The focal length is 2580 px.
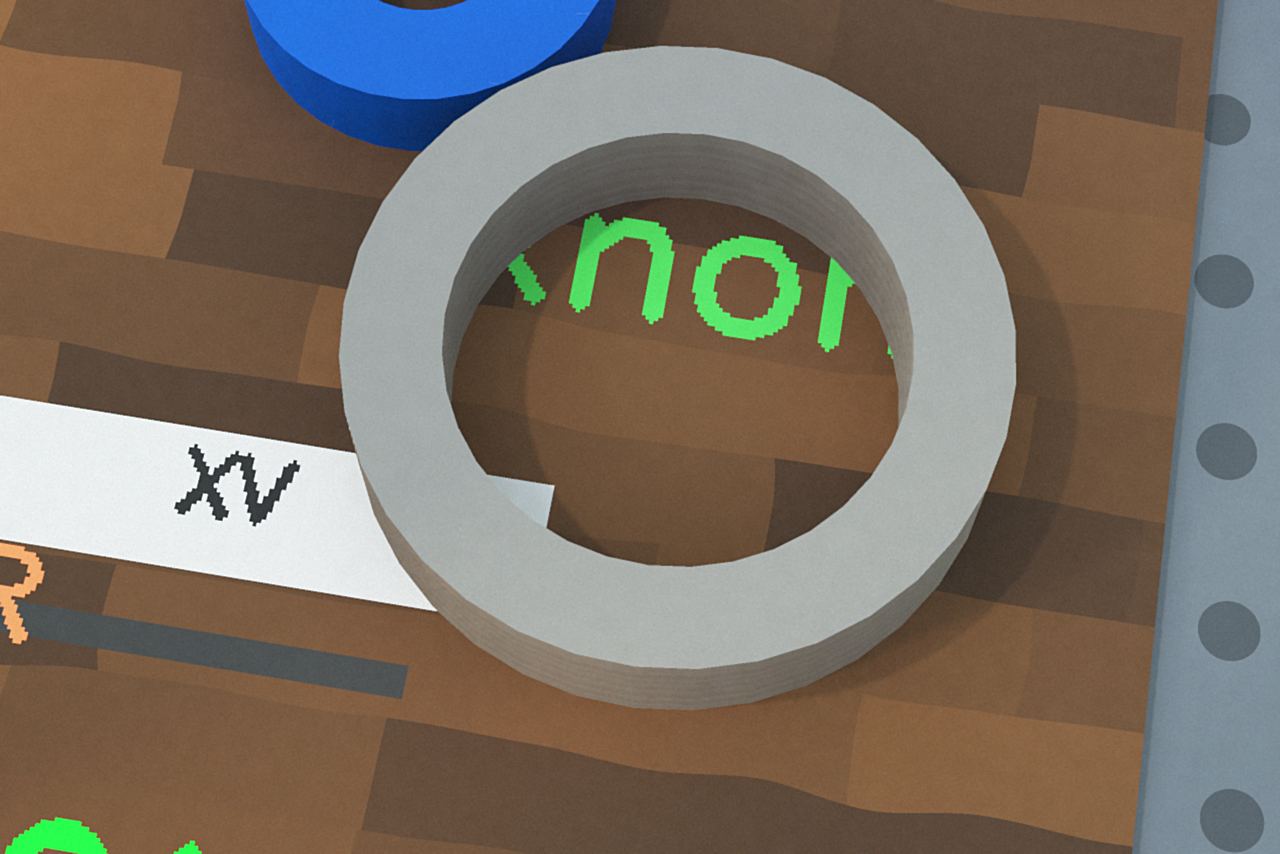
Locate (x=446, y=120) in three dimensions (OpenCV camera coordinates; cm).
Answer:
(-3.3, -5.3, 44.4)

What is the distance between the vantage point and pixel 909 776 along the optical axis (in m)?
0.41

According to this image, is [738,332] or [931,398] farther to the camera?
[738,332]

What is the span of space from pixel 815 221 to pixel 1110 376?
0.186 ft

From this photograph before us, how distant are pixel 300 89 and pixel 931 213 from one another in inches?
4.44

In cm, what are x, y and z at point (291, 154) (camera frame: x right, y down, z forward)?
(-6.1, -4.8, 45.4)

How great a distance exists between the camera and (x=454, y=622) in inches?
16.54

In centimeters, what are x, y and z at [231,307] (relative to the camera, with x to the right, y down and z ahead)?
(-7.0, -2.1, 44.3)

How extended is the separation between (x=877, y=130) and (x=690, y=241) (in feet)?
0.13

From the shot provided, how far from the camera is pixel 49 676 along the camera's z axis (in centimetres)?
41.9

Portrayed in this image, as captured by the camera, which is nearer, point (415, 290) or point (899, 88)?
point (415, 290)

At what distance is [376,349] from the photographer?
0.41 meters

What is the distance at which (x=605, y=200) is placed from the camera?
1.470 ft

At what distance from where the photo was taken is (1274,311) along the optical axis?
0.45 m

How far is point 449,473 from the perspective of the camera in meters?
0.41

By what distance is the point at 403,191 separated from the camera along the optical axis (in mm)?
425

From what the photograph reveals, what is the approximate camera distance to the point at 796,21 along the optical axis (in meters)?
0.47

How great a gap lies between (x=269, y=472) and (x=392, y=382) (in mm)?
33

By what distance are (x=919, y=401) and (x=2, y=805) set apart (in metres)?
0.16

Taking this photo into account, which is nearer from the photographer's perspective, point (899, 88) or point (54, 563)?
point (54, 563)

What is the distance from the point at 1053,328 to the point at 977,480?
4.7 cm
